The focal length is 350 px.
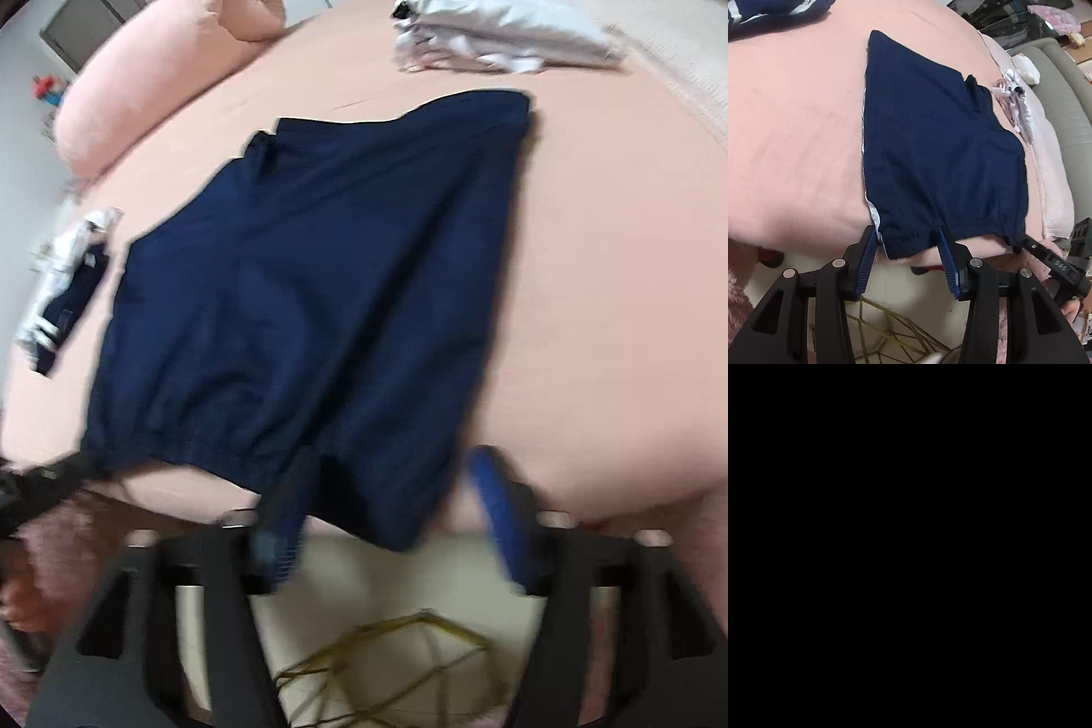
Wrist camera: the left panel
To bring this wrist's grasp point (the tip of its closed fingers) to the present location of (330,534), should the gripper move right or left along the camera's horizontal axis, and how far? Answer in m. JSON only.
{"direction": "left", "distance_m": 0.028}

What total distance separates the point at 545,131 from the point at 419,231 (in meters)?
0.124

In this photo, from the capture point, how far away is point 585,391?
0.332 feet

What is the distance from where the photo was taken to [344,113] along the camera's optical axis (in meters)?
0.245

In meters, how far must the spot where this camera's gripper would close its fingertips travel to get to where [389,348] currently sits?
0.046

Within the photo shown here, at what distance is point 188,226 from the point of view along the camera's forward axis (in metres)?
0.233

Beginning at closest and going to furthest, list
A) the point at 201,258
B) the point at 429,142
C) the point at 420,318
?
the point at 420,318
the point at 429,142
the point at 201,258

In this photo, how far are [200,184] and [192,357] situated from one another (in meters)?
0.235

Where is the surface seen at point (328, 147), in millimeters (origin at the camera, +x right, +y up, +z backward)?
(-26, 142, -192)

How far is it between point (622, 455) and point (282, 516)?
4.21 inches

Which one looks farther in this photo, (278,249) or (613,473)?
(278,249)

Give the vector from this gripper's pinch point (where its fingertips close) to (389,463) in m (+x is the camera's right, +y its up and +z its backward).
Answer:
(-0.005, 0.005, 0.013)

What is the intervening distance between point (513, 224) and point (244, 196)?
0.577 feet

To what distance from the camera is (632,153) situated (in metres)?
0.126

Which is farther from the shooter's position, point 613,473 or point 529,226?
point 529,226

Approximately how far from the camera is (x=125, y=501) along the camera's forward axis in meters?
0.172

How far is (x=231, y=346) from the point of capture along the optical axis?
157 millimetres

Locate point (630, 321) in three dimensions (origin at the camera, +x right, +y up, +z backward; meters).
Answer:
(0.102, 0.017, -0.102)

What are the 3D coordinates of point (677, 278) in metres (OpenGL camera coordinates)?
(0.133, 0.038, -0.097)

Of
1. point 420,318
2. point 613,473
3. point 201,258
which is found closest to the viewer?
point 613,473

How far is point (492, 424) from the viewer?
111 millimetres

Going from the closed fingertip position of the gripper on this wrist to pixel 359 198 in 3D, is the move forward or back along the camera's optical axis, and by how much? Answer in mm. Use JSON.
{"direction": "forward", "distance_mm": 37}

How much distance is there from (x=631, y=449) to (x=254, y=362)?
0.509 feet

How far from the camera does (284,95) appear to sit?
0.331 metres

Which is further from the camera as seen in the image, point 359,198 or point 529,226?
point 359,198

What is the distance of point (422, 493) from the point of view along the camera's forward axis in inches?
4.27

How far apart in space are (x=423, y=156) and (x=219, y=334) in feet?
0.466
